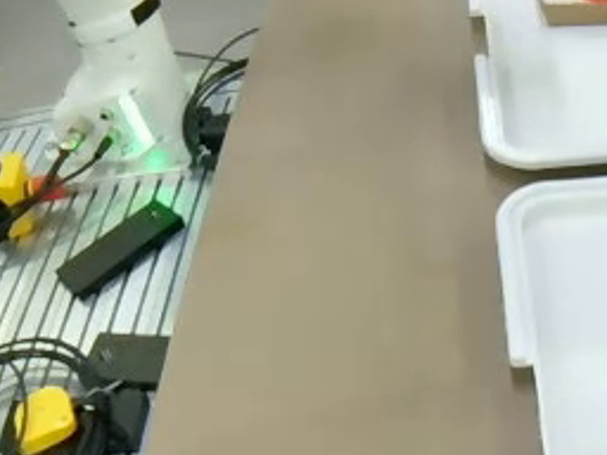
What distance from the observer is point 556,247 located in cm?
62.9

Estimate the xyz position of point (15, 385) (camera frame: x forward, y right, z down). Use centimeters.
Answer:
(86.5, -30.7, 15.6)

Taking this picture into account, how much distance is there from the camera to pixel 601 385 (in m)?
0.528

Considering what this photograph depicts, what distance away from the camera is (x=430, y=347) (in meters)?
0.591

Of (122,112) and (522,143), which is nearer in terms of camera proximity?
(522,143)

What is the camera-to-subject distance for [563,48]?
83.5cm

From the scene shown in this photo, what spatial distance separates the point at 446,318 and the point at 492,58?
34.2cm

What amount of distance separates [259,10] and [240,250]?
247.6cm

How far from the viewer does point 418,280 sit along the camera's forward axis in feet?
2.109

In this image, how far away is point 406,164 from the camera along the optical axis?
0.756 meters

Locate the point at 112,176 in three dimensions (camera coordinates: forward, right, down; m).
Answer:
(1.100, -0.248, -0.068)

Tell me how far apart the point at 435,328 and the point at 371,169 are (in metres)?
0.201

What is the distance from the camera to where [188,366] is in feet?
2.074

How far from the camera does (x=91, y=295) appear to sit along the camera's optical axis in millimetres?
951

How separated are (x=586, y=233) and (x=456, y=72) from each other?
281mm

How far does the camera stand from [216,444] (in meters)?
0.569

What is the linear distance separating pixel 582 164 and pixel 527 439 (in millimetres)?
267

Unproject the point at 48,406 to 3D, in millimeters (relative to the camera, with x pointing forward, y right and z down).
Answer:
(791, -248, 163)

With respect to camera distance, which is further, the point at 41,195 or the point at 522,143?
the point at 41,195

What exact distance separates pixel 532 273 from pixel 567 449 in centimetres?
15.4
